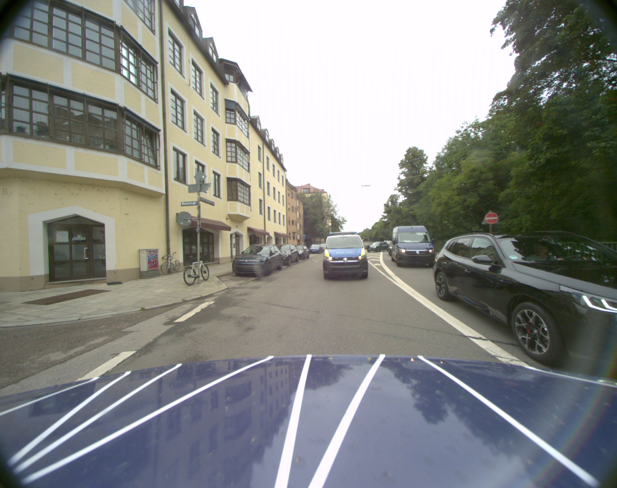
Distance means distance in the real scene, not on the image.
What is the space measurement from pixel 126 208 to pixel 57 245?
98.5 inches

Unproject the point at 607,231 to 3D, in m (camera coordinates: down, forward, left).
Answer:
(-0.82, 11.70, -16.07)

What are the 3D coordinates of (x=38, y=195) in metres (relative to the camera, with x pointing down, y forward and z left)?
(-1.77, 7.48, 9.38)

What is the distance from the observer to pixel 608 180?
11024 millimetres

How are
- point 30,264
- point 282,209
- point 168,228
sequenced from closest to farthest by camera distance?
point 30,264 < point 168,228 < point 282,209

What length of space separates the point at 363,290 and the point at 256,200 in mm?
19597

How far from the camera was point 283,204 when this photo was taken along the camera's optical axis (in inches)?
1429

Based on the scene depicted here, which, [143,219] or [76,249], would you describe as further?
[143,219]

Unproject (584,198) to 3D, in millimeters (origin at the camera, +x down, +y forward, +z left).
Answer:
(-2781, 12541, -15936)

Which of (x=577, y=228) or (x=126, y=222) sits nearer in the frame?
(x=126, y=222)

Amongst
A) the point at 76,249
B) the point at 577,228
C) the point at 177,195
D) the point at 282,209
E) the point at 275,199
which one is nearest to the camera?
the point at 76,249

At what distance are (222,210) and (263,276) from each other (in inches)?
338

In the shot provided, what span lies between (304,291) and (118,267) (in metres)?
7.67

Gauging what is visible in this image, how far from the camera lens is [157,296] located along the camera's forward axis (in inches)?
294

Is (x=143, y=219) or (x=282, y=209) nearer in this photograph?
(x=143, y=219)

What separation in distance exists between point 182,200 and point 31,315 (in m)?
8.24

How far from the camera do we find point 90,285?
830cm

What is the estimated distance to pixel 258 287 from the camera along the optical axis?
29.0 feet

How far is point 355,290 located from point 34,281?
11011 mm

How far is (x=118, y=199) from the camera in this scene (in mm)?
8781

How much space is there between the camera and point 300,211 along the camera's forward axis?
177ft

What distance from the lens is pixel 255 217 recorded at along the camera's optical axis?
23.9m

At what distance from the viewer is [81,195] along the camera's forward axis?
809 cm
